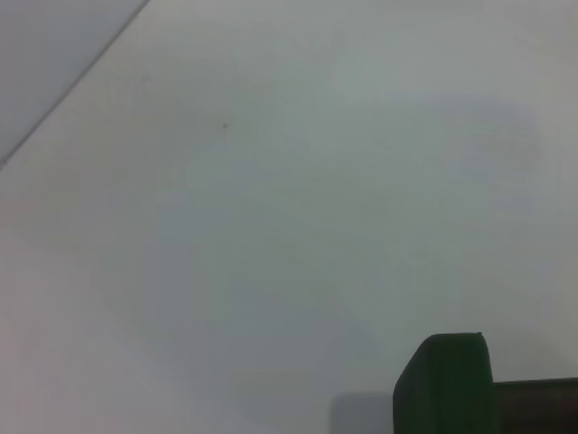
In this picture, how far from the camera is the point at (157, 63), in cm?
35.6 cm
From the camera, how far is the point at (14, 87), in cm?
32.5 cm
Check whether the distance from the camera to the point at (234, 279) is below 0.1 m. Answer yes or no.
No
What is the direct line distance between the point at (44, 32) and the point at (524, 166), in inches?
8.5 in
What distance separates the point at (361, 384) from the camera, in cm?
27.4 cm
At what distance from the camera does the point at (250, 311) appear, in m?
0.293 m
